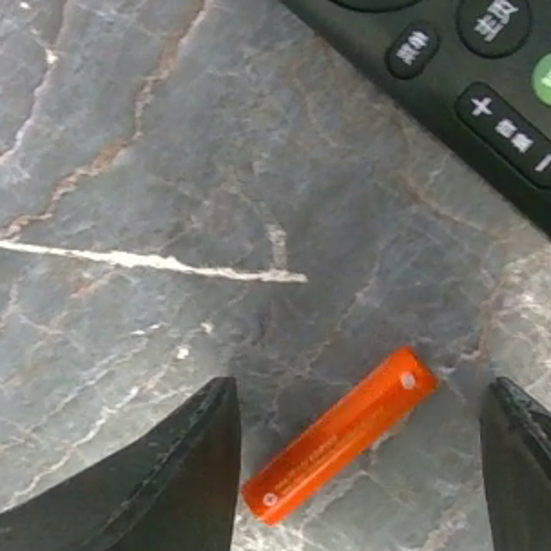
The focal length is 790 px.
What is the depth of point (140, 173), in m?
0.147
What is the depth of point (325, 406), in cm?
15.4
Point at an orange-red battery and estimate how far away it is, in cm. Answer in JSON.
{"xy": [339, 435], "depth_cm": 14.9}
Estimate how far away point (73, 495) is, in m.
0.090
